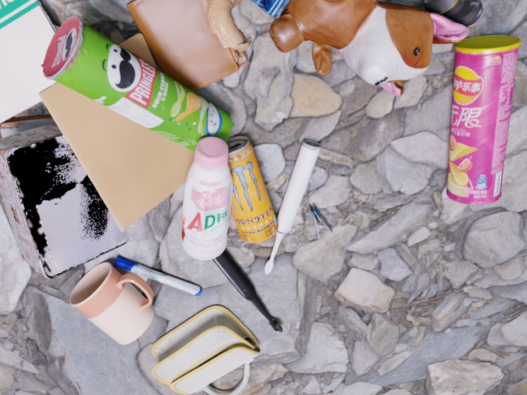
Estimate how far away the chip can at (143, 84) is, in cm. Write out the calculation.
Opposite edges: (55, 32), (225, 141)
Real size parallel to the image plane ≈ 23.7 cm
Size in pixels = √((225 - 55)² + (141 - 32)²) = 202 px
Focal length ≈ 500 px
Distance = focal length × real size / size in pixels = 500 × 23.7 / 202 = 58.7 cm
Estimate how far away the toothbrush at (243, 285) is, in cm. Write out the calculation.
Opposite edges: (219, 255), (281, 331)
Real size parallel to the image plane ≈ 15.6 cm
Size in pixels = √((281 - 219)² + (331 - 255)²) = 98 px
Distance = focal length × real size / size in pixels = 500 × 15.6 / 98 = 79.6 cm
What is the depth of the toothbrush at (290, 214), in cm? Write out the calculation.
Opposite edges: (313, 140), (267, 274)
Real size parallel to the image plane ≈ 20.8 cm
Size in pixels = √((313 - 267)² + (274 - 140)²) = 142 px
Distance = focal length × real size / size in pixels = 500 × 20.8 / 142 = 73.2 cm
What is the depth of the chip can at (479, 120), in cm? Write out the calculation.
Opposite edges: (488, 35), (478, 204)
Real size parallel to the image plane ≈ 22.1 cm
Size in pixels = √((488 - 478)² + (204 - 35)²) = 169 px
Distance = focal length × real size / size in pixels = 500 × 22.1 / 169 = 65.4 cm
